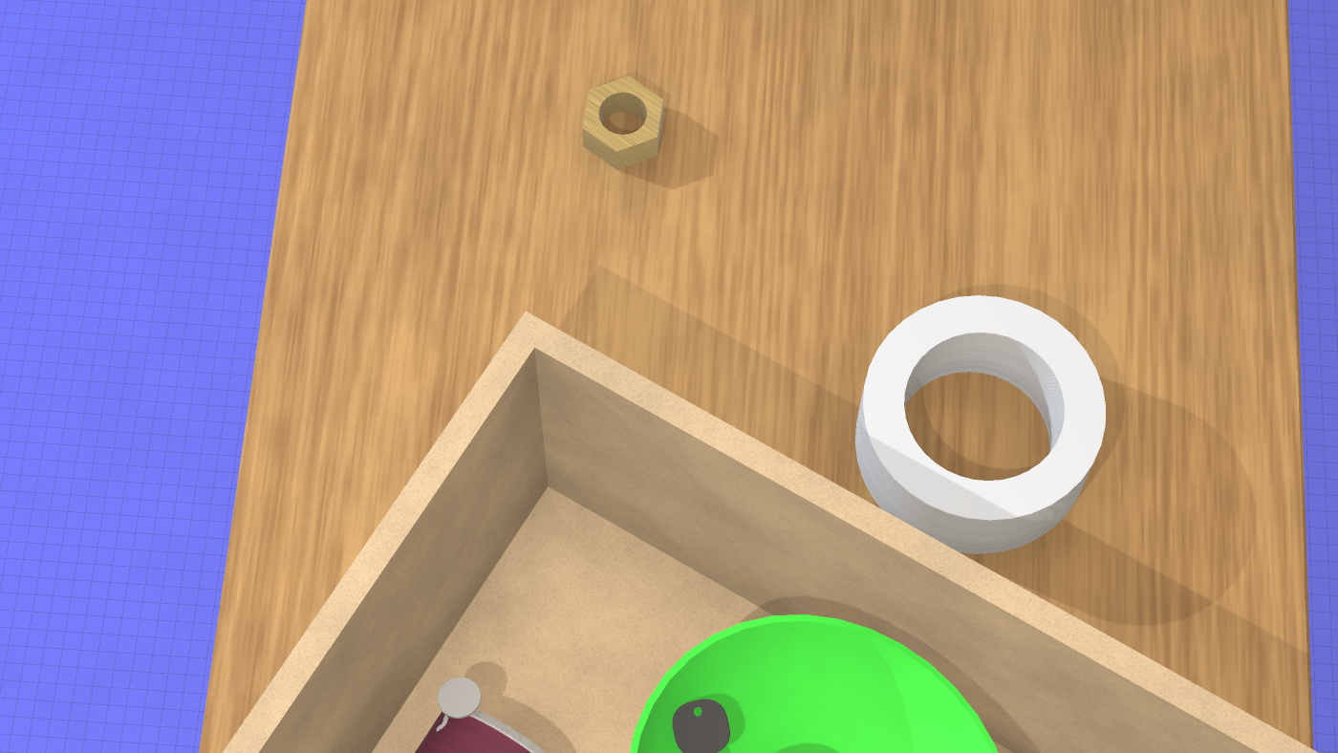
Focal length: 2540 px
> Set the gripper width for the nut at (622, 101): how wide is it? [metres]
Around 0.039 meters
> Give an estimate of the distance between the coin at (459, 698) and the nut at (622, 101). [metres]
Around 0.344 meters
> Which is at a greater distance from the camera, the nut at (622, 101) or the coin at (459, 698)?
The nut
